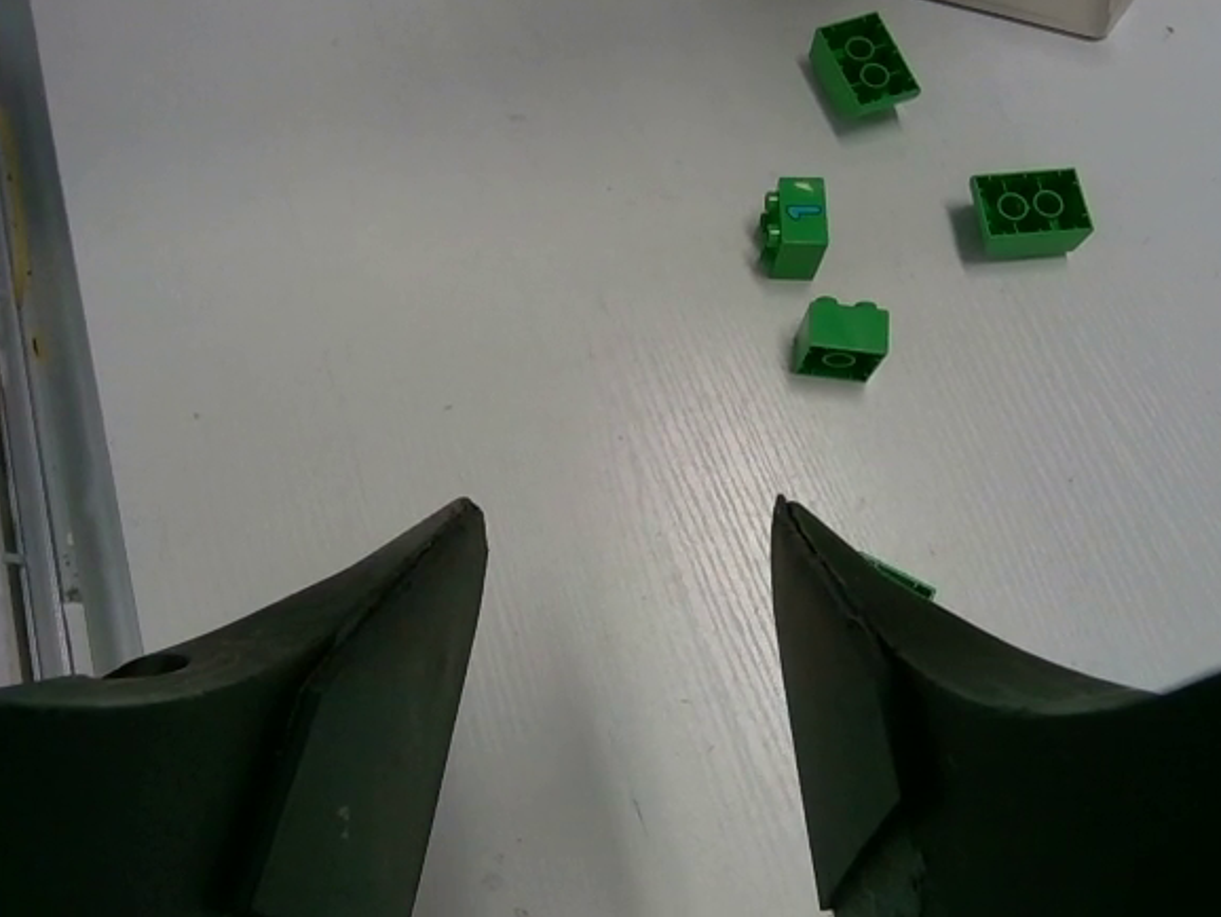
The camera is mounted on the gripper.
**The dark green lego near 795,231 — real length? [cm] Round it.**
4

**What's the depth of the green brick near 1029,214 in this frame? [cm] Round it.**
36

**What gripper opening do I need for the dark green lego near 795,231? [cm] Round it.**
3

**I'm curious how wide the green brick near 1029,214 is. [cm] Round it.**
5

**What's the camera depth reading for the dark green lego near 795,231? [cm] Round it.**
34

